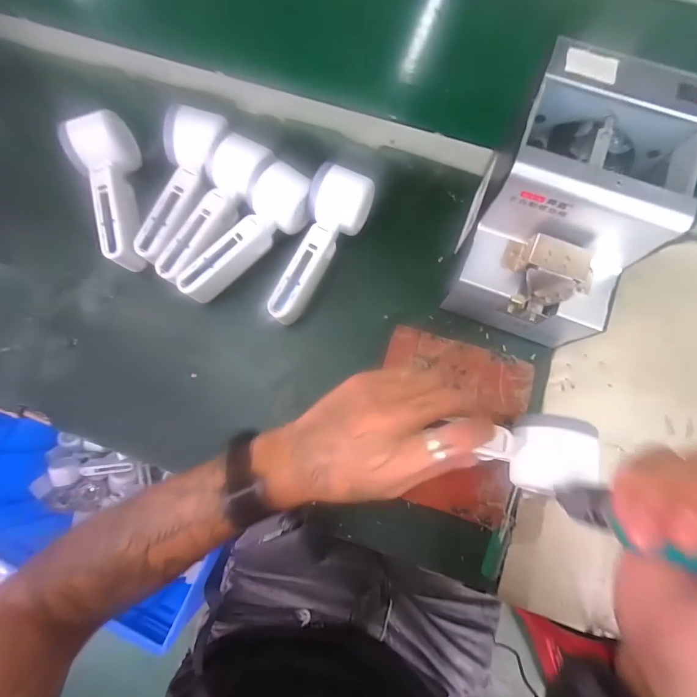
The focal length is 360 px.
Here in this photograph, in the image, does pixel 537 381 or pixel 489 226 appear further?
pixel 537 381

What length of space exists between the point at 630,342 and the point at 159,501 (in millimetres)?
452

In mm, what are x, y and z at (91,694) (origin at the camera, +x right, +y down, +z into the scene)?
(-654, 882, 914)

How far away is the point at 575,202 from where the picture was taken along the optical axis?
0.814 ft

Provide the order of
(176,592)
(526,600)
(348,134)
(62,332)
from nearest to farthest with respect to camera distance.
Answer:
(526,600) < (62,332) < (348,134) < (176,592)

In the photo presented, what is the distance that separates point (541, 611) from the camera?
1.017 feet

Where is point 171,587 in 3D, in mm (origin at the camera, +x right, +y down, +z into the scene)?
(-356, 482, 722)

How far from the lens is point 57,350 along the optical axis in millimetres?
365

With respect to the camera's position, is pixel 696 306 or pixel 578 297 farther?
pixel 696 306

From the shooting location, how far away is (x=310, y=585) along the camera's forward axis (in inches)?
16.74

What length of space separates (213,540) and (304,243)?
0.864 feet

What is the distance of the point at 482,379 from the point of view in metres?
0.32

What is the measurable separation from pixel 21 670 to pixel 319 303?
34.0 cm

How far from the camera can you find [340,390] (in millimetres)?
272

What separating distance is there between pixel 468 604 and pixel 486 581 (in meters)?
0.19

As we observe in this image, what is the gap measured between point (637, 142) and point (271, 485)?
38.0cm

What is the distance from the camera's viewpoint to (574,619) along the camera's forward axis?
0.30 meters

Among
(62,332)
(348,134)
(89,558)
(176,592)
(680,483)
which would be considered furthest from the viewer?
(176,592)

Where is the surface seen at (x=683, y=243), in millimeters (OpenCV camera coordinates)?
(350, -110, 375)

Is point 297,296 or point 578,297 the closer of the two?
point 578,297

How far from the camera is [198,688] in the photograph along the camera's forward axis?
0.35 metres

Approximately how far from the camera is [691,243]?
0.37m

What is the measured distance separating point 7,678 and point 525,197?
451 mm
